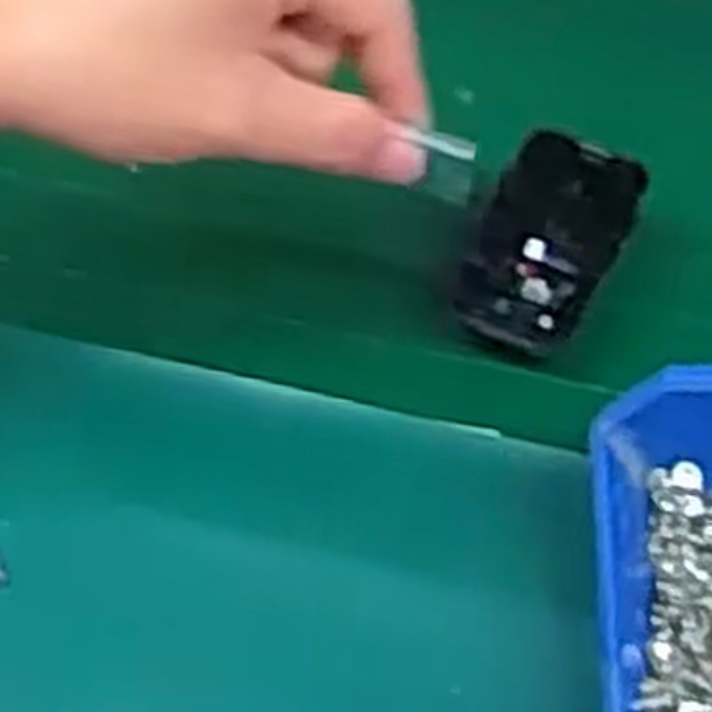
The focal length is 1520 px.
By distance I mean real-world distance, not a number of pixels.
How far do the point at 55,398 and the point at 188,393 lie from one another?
1.53 inches

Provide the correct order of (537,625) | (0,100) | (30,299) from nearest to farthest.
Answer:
(0,100) → (537,625) → (30,299)

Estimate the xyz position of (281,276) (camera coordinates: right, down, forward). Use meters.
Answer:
(-0.024, -0.026, 0.518)

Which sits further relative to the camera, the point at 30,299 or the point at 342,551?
the point at 30,299

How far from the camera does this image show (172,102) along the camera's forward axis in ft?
1.28

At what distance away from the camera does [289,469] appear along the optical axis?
1.502 ft

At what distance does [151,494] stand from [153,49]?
0.440 ft

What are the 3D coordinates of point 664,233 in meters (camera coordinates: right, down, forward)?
(0.105, -0.042, 0.520)

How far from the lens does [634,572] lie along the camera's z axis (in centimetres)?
40.5

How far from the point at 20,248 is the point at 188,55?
0.528ft

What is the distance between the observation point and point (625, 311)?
0.50 meters

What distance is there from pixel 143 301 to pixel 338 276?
6.4 centimetres

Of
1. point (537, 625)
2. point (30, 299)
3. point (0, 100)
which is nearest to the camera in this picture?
point (0, 100)

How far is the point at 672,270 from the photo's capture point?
51.3 cm

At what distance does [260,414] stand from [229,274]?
0.224 feet

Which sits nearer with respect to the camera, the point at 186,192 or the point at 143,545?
the point at 143,545

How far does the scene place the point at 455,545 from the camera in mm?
440

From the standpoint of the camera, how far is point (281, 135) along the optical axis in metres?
0.41

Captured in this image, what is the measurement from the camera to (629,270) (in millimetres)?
510

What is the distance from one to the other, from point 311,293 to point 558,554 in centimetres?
13.2

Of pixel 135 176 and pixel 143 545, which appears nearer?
pixel 143 545

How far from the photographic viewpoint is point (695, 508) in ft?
1.38

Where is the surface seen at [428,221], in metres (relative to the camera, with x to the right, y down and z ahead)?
(0.025, -0.045, 0.521)
